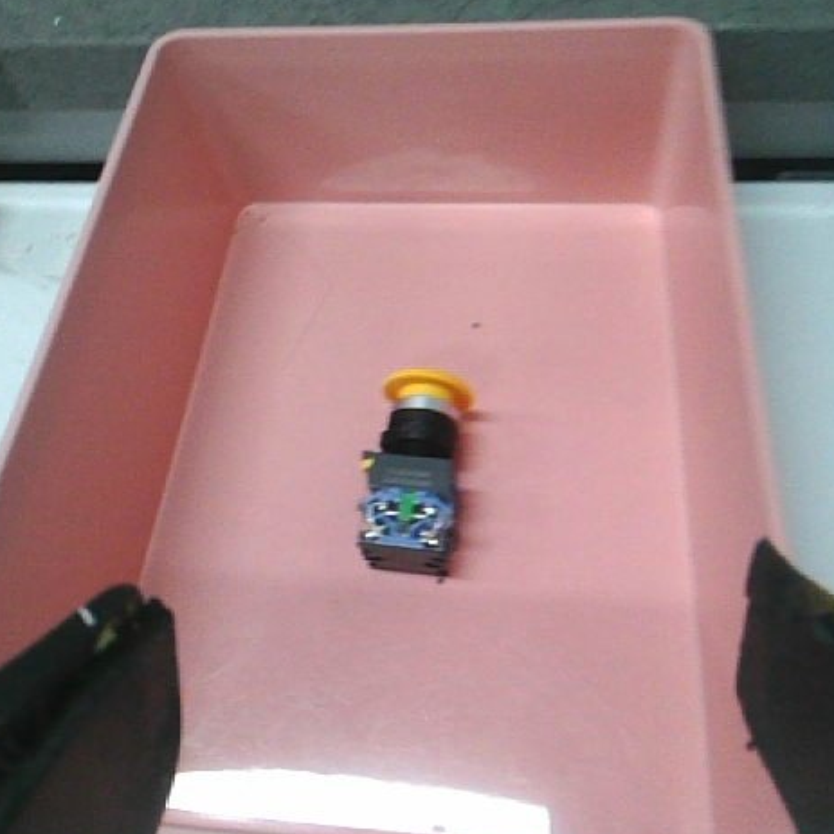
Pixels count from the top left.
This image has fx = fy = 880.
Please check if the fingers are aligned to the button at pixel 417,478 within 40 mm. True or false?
false
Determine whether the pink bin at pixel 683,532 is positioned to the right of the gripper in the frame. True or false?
true
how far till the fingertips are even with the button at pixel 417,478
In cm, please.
Approximately 20.9 cm.
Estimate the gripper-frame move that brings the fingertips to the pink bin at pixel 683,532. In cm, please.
Right: 9.5 cm, down: 10.2 cm and forward: 21.5 cm.
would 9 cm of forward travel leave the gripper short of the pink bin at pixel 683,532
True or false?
true
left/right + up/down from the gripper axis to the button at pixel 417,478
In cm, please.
Left: 1.1 cm and down: 7.6 cm.
